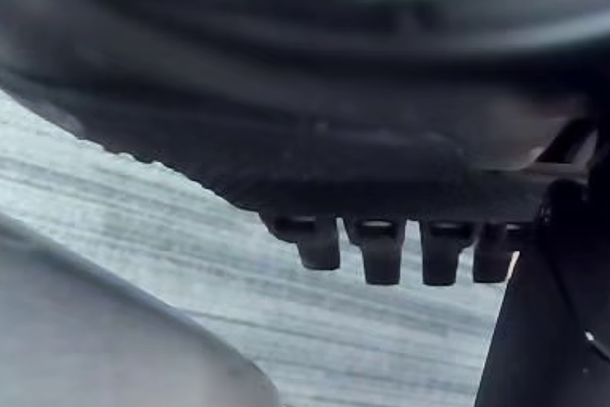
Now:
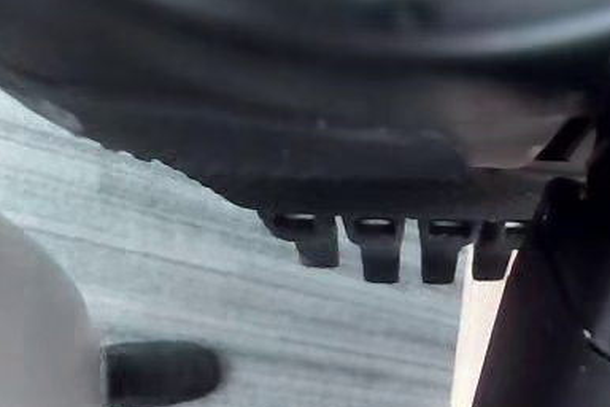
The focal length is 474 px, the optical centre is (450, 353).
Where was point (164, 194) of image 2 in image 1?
[180, 236]
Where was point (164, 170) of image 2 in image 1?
[181, 209]
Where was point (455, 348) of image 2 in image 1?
hidden
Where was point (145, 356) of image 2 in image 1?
out of view
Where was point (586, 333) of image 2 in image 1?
on the gripper
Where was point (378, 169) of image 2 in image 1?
on the gripper
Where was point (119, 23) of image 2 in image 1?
on the gripper
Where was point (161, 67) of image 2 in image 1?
on the gripper
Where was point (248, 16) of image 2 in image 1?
on the gripper
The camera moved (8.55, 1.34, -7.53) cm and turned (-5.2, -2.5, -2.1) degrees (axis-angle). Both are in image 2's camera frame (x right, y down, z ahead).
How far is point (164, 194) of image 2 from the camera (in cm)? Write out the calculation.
Match in image 1: (180, 236)
Lens distortion: small
With the camera's turn undone = (180, 236) rotated by (5.2, 2.5, 2.1) degrees = (205, 183)
Parallax in x = 205 - 164 = 41 px
Pixels from centre = 205 - 450 = -245 px
Depth = (focal length * move right - pixels from centre * move ahead) / parallax = (474 * 8.55 - (-245) * (-7.53)) / 41 = (4052.7 - 1844.85) / 41 = 2207.85 / 41 = 53.8 cm
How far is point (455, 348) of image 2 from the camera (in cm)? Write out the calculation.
Match in image 1: hidden, so can't triangulate
Estimated depth ~ 69.3 cm
